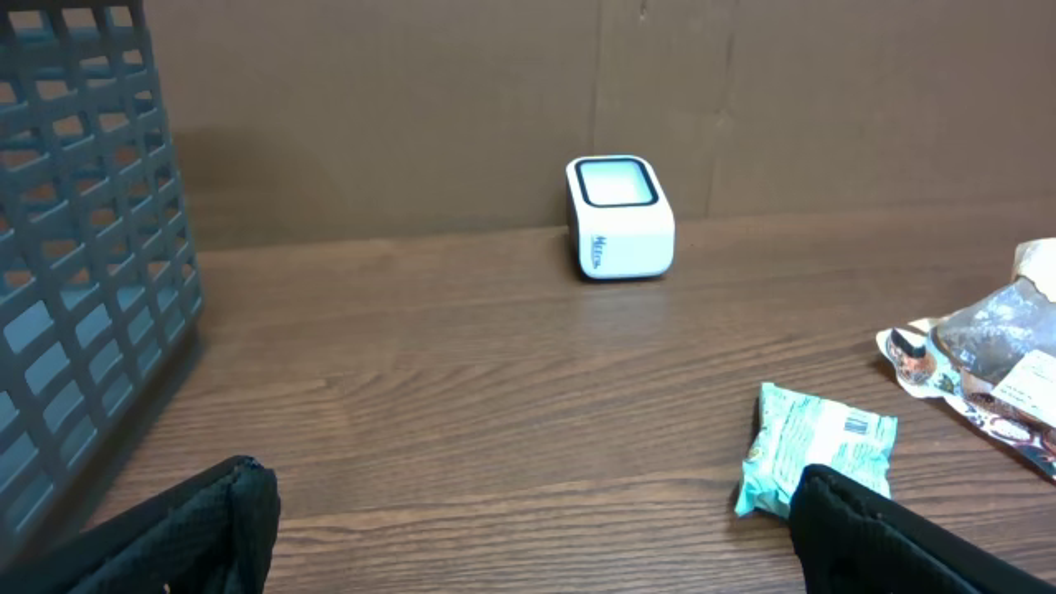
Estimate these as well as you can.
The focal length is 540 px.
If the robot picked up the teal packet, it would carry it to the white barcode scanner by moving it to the left in the frame.
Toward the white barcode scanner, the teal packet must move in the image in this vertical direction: up.
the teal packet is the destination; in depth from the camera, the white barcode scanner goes closer
